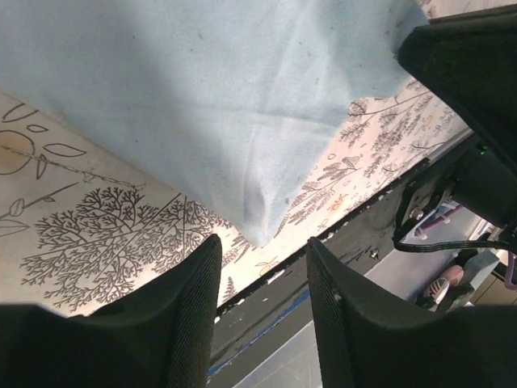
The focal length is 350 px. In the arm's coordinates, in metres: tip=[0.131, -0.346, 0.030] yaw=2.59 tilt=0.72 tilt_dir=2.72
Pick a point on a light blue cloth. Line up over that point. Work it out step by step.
Light blue cloth: at (207, 86)
Going straight down, the gripper lands at: (233, 212)
Error right in the image ≈ -0.005 m
Error up in the image ≈ 0.064 m
Image right, in the arm's axes = (cos(yaw), sin(yaw)) = (cos(2.59), sin(2.59)) = (-0.852, 0.524)
Image up, in the arm's axes = (-sin(yaw), cos(yaw)) = (-0.524, -0.852)
Move = error right × image right + error up × image up = -0.005 × (-0.852, 0.524) + 0.064 × (-0.524, -0.852) = (-0.029, -0.057) m
New position = tip + move = (0.131, -0.346) + (-0.029, -0.057) = (0.102, -0.403) m
Length of the move = √((-0.029)² + (-0.057)²) = 0.064 m
Lined up before moving (within 0.02 m)? 0.064 ≥ 0.02, so no
